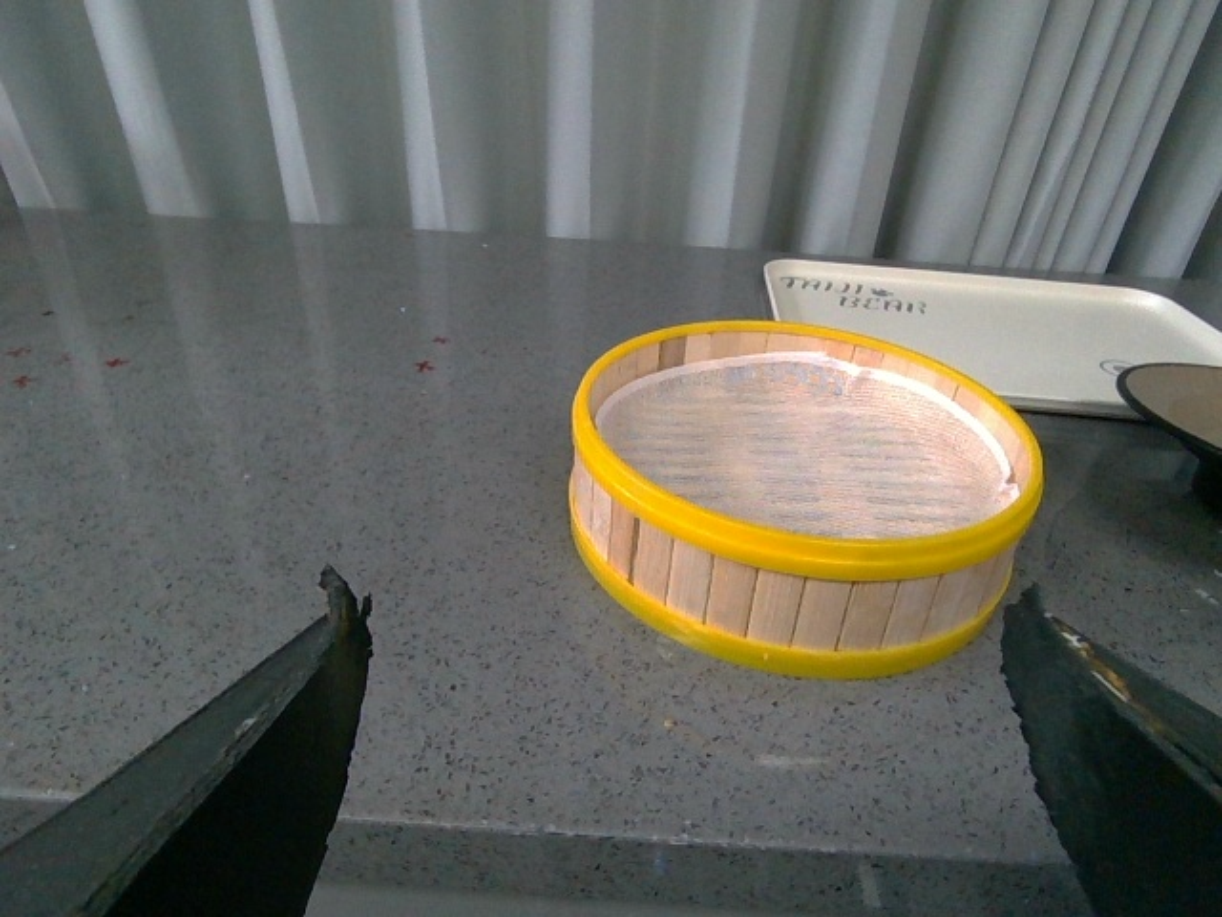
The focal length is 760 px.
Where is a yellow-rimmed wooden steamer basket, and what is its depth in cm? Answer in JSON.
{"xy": [757, 591], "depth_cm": 28.4}
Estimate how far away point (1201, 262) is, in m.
0.814
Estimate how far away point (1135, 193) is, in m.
0.752
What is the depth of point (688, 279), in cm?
71.6
